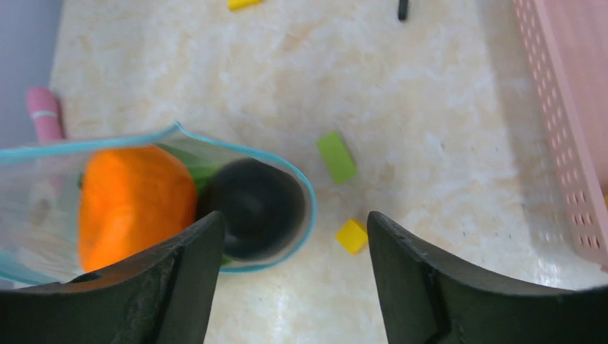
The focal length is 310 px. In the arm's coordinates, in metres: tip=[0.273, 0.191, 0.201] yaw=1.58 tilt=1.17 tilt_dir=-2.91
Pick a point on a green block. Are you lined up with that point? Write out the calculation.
Green block: at (332, 147)
Spot straight below the gripper: (379, 235)
Error right in the picture ≈ -0.039 m
Error up in the picture ≈ 0.090 m
Picture right, in the arm's axes = (cos(yaw), sin(yaw)) = (cos(1.58), sin(1.58)) = (-0.009, 1.000)
Picture up, in the arm's axes = (-sin(yaw), cos(yaw)) = (-1.000, -0.009)
Move = error right × picture right + error up × picture up = -0.039 × (-0.009, 1.000) + 0.090 × (-1.000, -0.009) = (-0.090, -0.040) m
Target = tip + move = (0.273, 0.191) + (-0.090, -0.040) = (0.183, 0.151) m
Length of the move = √((-0.090)² + (-0.040)²) = 0.098 m
Lined up (within 0.02 m)? 0.098 ≥ 0.02, so no
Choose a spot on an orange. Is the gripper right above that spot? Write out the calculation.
Orange: at (138, 197)
Spot straight below the gripper: (379, 235)
Error right in the picture ≈ -0.083 m
Error up in the picture ≈ 0.011 m
Picture right, in the arm's axes = (cos(yaw), sin(yaw)) = (cos(1.58), sin(1.58)) = (-0.009, 1.000)
Picture up, in the arm's axes = (-sin(yaw), cos(yaw)) = (-1.000, -0.009)
Move = error right × picture right + error up × picture up = -0.083 × (-0.009, 1.000) + 0.011 × (-1.000, -0.009) = (-0.010, -0.083) m
Target = tip + move = (0.273, 0.191) + (-0.010, -0.083) = (0.263, 0.108) m
Length of the move = √((-0.010)² + (-0.083)²) = 0.084 m
Lined up (within 0.02 m)? 0.084 ≥ 0.02, so no
